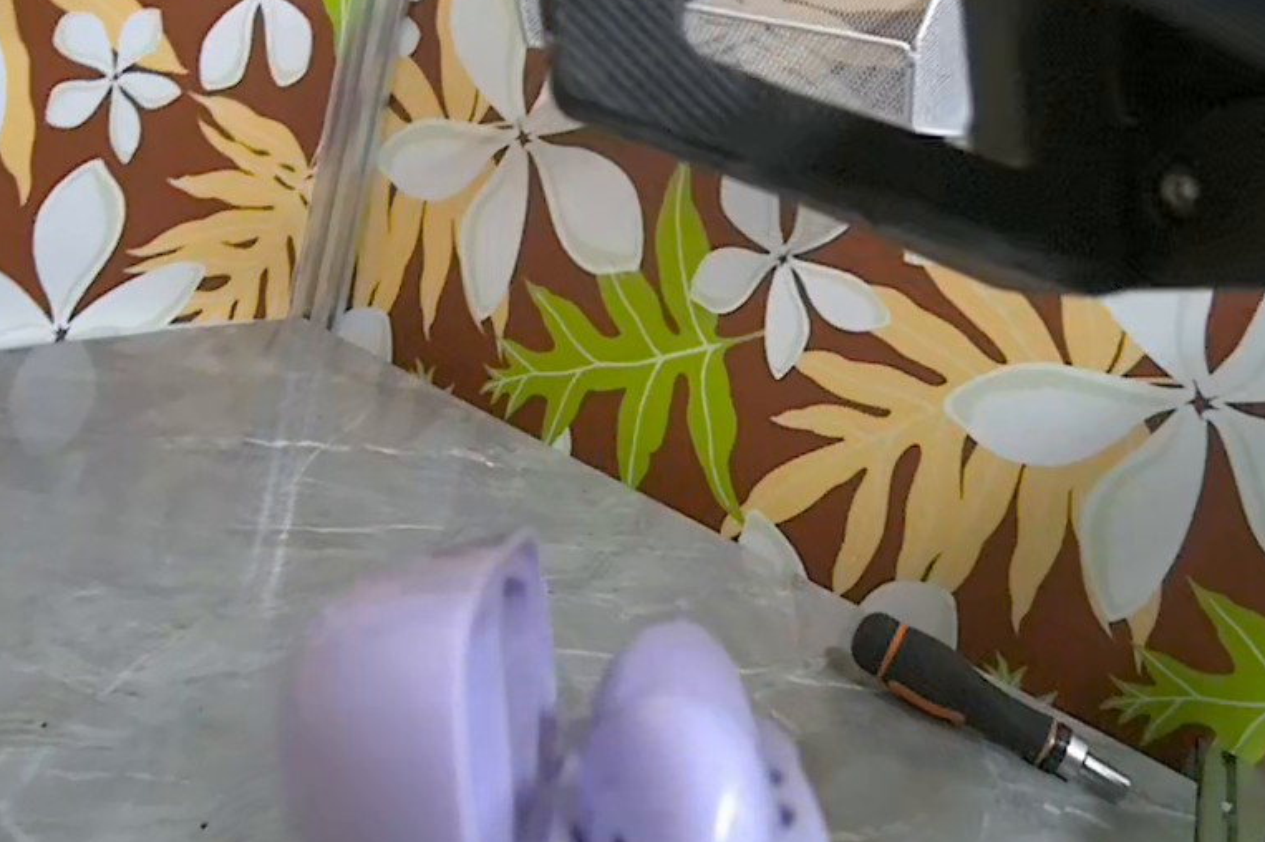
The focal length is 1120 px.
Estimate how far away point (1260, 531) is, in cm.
65.1
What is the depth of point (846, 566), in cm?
77.6
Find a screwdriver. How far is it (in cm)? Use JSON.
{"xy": [932, 680], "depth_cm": 60.7}
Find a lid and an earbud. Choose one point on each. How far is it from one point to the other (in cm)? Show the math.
Lid: pixel (413, 721), depth: about 7.1 cm
Earbud: pixel (678, 811), depth: about 6.8 cm
Gap in the image plane: about 1.7 cm
Depth gap = 7.1 - 6.8 = 0.3 cm
Straight-line distance = sqrt(gap in the image plane^2 + depth gap^2) = sqrt(1.7^2 + 0.3^2) = 1.7 cm
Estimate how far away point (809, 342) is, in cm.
77.2
